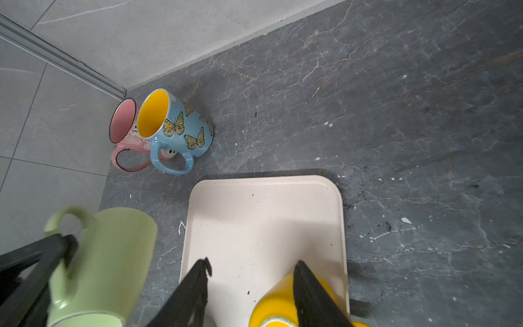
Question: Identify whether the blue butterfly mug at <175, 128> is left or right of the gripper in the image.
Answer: left

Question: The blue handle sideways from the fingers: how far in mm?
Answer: 150mm to the left

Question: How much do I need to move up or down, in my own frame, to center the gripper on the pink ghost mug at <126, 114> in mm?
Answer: 4mm up

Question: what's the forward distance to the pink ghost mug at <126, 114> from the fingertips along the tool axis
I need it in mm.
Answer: around 319mm

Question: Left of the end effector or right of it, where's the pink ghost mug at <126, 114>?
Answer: left

